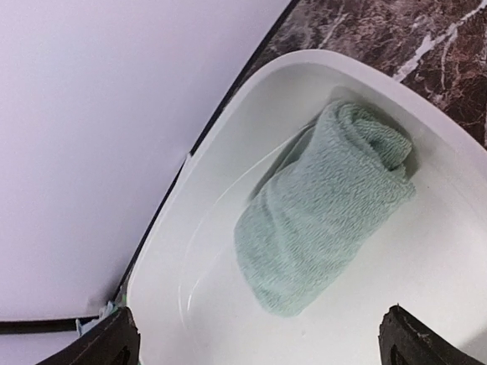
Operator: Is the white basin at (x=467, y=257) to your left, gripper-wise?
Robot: No.
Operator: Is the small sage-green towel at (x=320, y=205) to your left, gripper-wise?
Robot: No.
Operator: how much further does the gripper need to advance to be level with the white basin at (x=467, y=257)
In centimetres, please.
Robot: About 4.3 centimetres.
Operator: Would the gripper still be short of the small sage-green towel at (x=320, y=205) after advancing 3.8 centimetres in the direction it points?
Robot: Yes.
